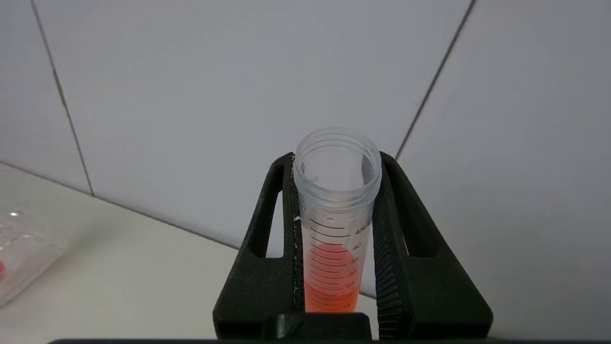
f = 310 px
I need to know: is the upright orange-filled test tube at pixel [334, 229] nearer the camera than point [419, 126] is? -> yes
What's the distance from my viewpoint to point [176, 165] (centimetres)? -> 39.5 cm
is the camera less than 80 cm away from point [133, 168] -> yes
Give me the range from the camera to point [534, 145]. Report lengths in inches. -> 10.8 in
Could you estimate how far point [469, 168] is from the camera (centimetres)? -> 30.3 cm
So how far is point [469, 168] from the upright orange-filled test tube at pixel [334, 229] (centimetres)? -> 24.5 cm
